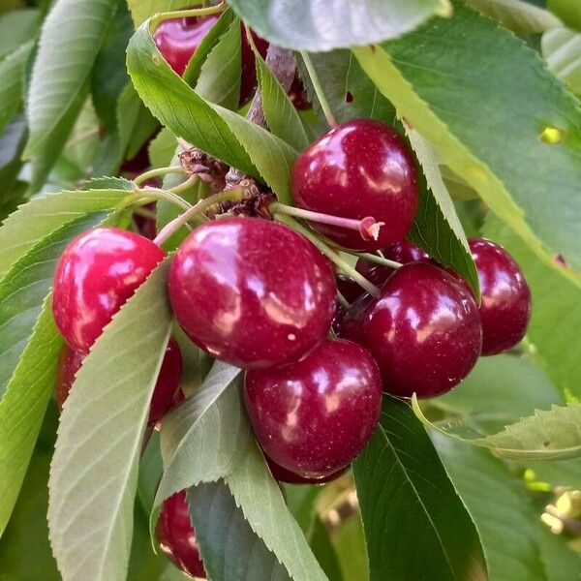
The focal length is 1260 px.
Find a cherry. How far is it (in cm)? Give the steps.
Position in the image: (252, 292)
Endpoints: (172, 263), (329, 321)
Apparent size = sqrt((329 - 172)^2 + (321 - 263)^2) = 167 px
True size: about 2.7 cm
Depth = focal length * true size / apparent size = 1260 * 2.7 / 167 = 20.4 cm
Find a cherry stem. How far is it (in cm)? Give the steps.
Position in the image: (337, 221)
Endpoints: (268, 206), (379, 230)
Apparent size = sqrt((379 - 268)^2 + (230 - 206)^2) = 114 px
True size: about 1.8 cm
Depth = focal length * true size / apparent size = 1260 * 1.8 / 114 = 19.9 cm
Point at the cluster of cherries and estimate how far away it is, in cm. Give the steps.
Position in the image: (297, 307)
Endpoints: (57, 326), (526, 284)
Apparent size = sqrt((526 - 57)^2 + (326 - 284)^2) = 471 px
True size: about 7.9 cm
Depth = focal length * true size / apparent size = 1260 * 7.9 / 471 = 21.1 cm
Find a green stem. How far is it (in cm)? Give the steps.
Position in the image: (329, 254)
Endpoints: (273, 214), (379, 294)
Apparent size = sqrt((379 - 273)^2 + (294 - 214)^2) = 133 px
True size: about 2.3 cm
Depth = focal length * true size / apparent size = 1260 * 2.3 / 133 = 21.8 cm
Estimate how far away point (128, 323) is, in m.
0.202
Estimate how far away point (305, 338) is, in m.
0.202
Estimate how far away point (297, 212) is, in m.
0.215
